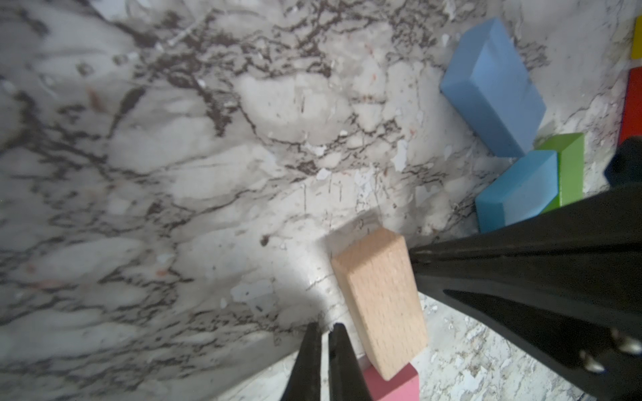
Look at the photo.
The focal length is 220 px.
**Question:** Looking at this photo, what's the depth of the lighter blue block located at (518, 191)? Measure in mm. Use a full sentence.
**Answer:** The lighter blue block located at (518, 191) sits 123 mm from the camera.

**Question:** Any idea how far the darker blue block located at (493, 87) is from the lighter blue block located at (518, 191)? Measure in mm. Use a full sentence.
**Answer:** The darker blue block located at (493, 87) and the lighter blue block located at (518, 191) sit about 57 mm from each other.

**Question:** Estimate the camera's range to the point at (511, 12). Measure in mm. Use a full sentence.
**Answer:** Looking through the camera, the point at (511, 12) is about 119 mm away.

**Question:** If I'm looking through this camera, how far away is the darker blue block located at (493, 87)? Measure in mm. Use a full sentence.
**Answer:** The camera is separated from the darker blue block located at (493, 87) by 100 mm.

